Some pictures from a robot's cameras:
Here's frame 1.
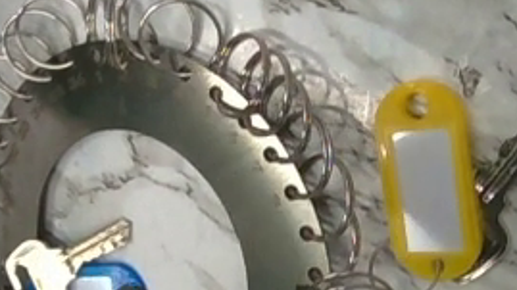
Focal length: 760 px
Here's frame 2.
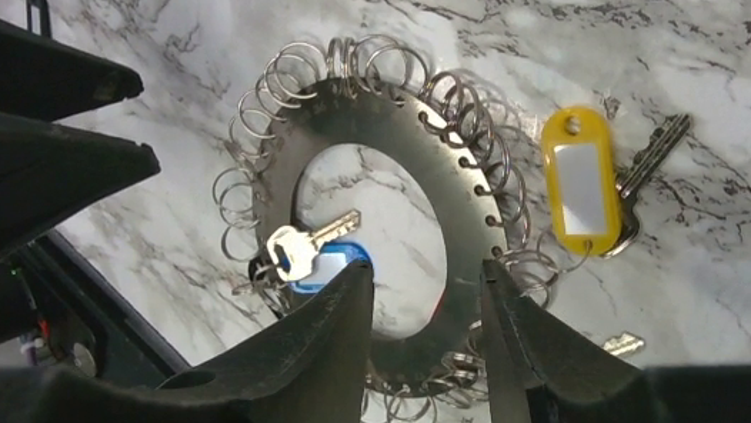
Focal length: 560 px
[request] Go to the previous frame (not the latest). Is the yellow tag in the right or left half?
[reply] right
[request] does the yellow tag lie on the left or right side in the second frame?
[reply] right
